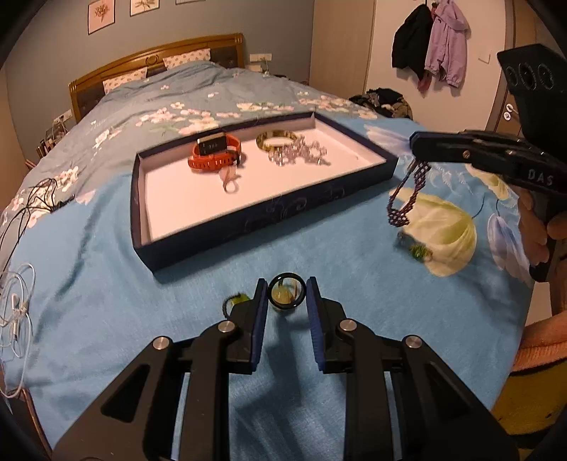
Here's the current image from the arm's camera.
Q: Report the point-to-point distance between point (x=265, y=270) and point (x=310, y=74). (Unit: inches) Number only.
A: 110.0
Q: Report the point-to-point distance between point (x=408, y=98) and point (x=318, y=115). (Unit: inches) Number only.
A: 62.8
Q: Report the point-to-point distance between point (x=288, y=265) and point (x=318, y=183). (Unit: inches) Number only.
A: 3.0
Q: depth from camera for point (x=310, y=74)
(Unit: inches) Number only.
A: 85.4
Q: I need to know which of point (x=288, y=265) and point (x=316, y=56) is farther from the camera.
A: point (x=316, y=56)
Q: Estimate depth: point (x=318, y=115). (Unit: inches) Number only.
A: 13.4
